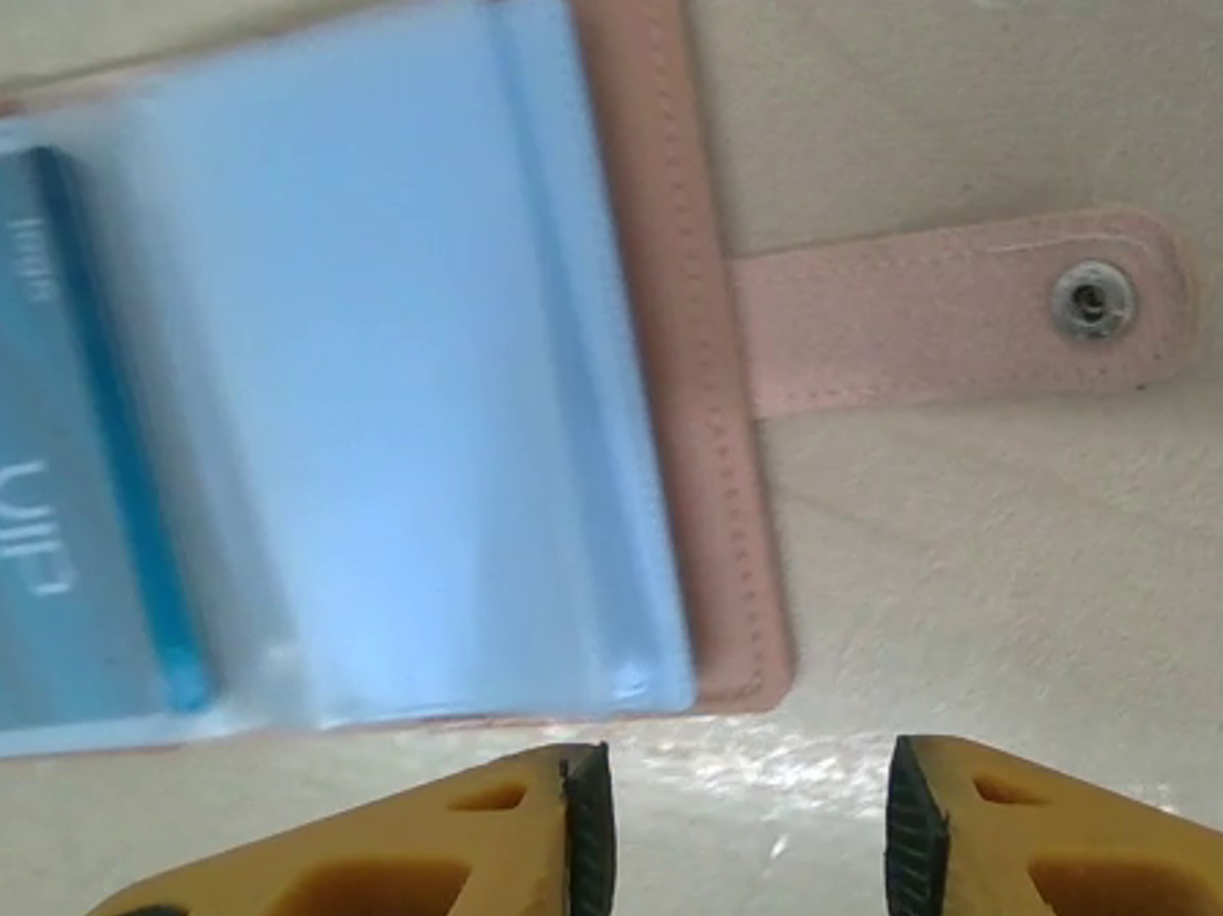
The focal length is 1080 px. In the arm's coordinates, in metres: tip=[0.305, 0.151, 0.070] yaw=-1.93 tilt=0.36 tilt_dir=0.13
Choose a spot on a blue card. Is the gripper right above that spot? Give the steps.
Blue card: at (12, 462)
Going straight down, the gripper lands at: (830, 581)
Gap right in the image ≈ -0.125 m
Gap up in the image ≈ 0.013 m
Image right, in the arm's axes = (cos(yaw), sin(yaw)) = (cos(-1.93), sin(-1.93)) = (-0.352, -0.936)
Image up, in the arm's axes = (-sin(yaw), cos(yaw)) = (0.936, -0.352)
Move = gap right × image right + gap up × image up = -0.125 × (-0.352, -0.936) + 0.013 × (0.936, -0.352) = (0.056, 0.112) m
Target = tip + move = (0.305, 0.151) + (0.056, 0.112) = (0.361, 0.263) m
Length of the move = √(0.056² + 0.112²) = 0.125 m
Lined up (within 0.02 m)? 0.125 ≥ 0.02, so no
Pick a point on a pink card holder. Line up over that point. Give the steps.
Pink card holder: at (697, 434)
Going straight down, the gripper lands at: (830, 581)
Gap right in the image ≈ -0.018 m
Gap up in the image ≈ 0.020 m
Image right, in the arm's axes = (cos(yaw), sin(yaw)) = (cos(-1.93), sin(-1.93)) = (-0.352, -0.936)
Image up, in the arm's axes = (-sin(yaw), cos(yaw)) = (0.936, -0.352)
Move = gap right × image right + gap up × image up = -0.018 × (-0.352, -0.936) + 0.020 × (0.936, -0.352) = (0.025, 0.010) m
Target = tip + move = (0.305, 0.151) + (0.025, 0.010) = (0.330, 0.161) m
Length of the move = √(0.025² + 0.010²) = 0.027 m
Lined up before the move (within 0.02 m)? 0.027 ≥ 0.02, so no
